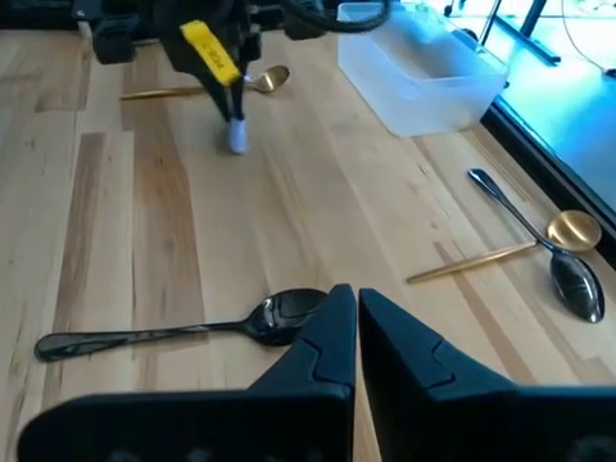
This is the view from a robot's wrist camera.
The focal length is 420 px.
| depth reading for the spot at pixel (347, 76) (m) | 0.50 |
| camera range to the gold spoon seen at (273, 78) (m) | 0.47 |
| measured distance the black spoon seen at (164, 330) to the gold spoon seen at (273, 78) (m) | 0.31 |
| nearer item, the black spoon seen at (164, 330) vs the spot at pixel (560, 39) | black spoon seen at (164, 330) |
